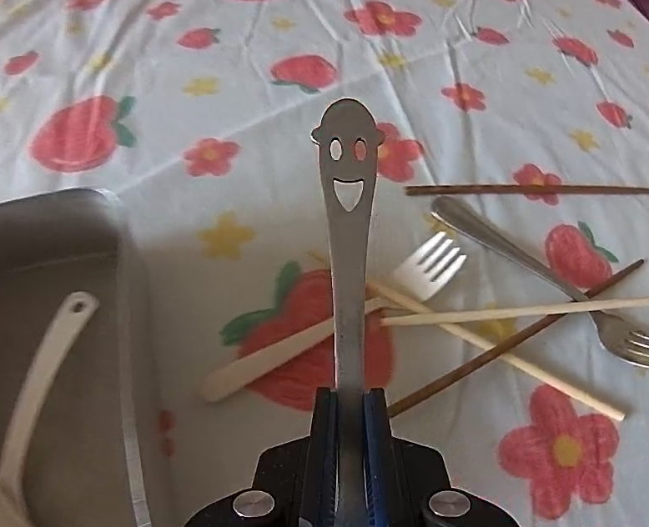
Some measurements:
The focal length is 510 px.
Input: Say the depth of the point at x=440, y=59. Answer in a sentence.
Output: The range from the camera to the point at x=440, y=59 is 0.400 m.
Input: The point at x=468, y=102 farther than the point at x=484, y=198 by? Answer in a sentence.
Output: Along the optical axis, the point at x=468, y=102 is offset behind the point at x=484, y=198 by 0.054 m.
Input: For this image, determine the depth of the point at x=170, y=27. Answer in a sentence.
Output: The point at x=170, y=27 is at a depth of 0.411 m.
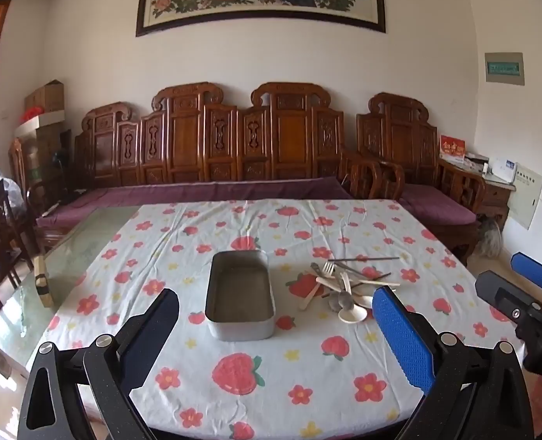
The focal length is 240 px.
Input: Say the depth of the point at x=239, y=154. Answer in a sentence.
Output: The range from the camera to the point at x=239, y=154 is 1.506 m.
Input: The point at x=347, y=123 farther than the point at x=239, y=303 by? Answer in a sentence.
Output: Along the optical axis, the point at x=347, y=123 is offset behind the point at x=239, y=303 by 1.049 m.
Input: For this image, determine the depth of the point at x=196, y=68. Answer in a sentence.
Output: The point at x=196, y=68 is at a depth of 1.350 m.
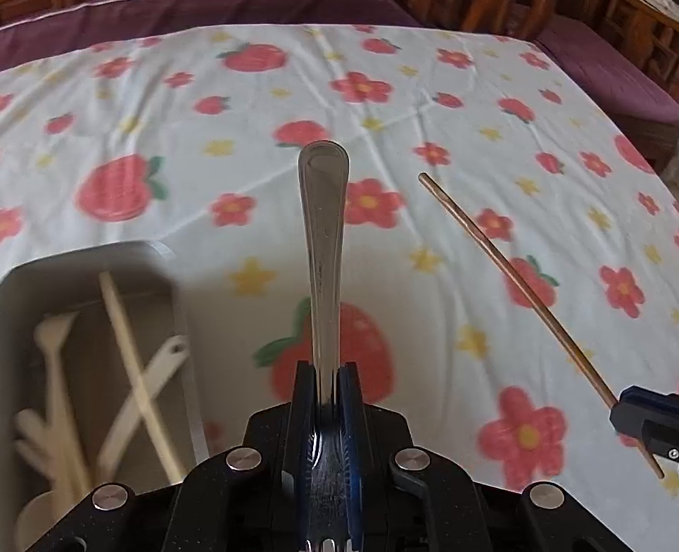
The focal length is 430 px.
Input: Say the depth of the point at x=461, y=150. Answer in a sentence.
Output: The range from the camera to the point at x=461, y=150 is 0.409 m.
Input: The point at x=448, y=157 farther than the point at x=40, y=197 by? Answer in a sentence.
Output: Along the optical axis, the point at x=448, y=157 is offset behind the point at x=40, y=197 by 0.087 m.
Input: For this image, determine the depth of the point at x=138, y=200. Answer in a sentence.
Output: The point at x=138, y=200 is at a depth of 0.322 m.
